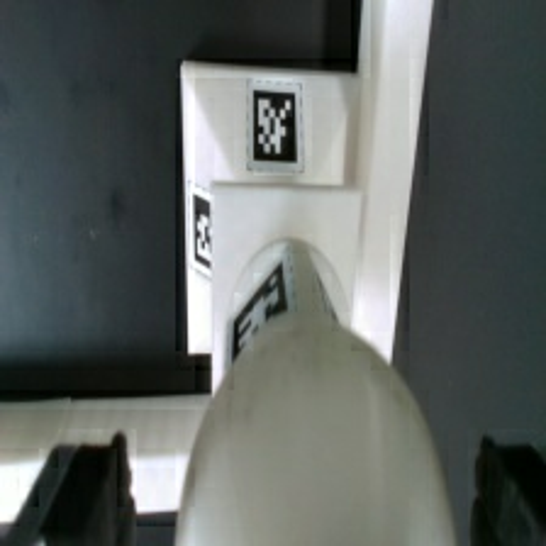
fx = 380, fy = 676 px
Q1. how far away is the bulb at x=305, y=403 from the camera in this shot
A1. 7.4 cm

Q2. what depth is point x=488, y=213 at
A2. 22.3 cm

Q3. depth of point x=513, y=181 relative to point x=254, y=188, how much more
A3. 8.1 cm

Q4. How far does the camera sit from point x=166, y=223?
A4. 20.0 cm

